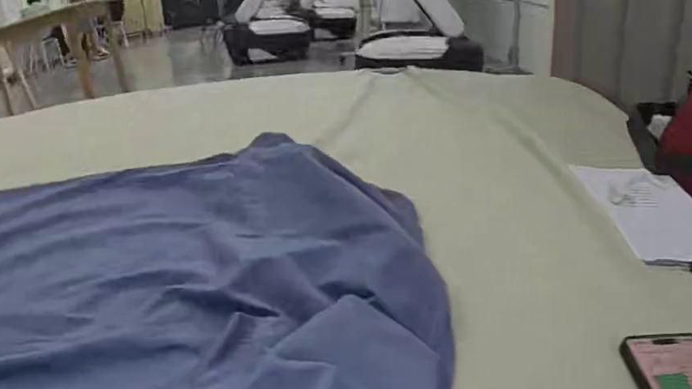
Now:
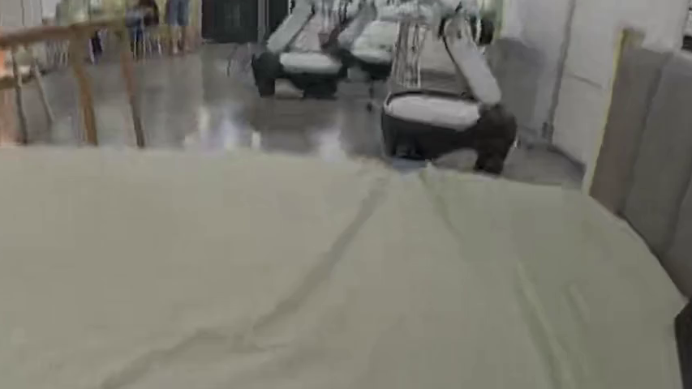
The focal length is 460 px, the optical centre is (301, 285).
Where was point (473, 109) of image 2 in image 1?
[440, 41]
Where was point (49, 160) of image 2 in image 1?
[81, 108]
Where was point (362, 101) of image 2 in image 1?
[333, 55]
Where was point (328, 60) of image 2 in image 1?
[296, 22]
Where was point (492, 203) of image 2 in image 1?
[475, 83]
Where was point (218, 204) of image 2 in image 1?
[249, 104]
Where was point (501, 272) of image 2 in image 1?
[485, 114]
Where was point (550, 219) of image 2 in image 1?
[518, 88]
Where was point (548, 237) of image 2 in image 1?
[519, 97]
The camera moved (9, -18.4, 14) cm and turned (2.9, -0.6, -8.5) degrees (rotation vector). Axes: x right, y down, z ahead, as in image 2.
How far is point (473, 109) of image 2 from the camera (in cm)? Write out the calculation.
Match in image 1: (440, 41)
Lens distortion: too large to triangulate
Depth by eye: about 212.2 cm
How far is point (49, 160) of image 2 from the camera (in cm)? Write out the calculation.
Match in image 1: (81, 108)
Lens distortion: too large to triangulate
Depth by eye: about 89.2 cm
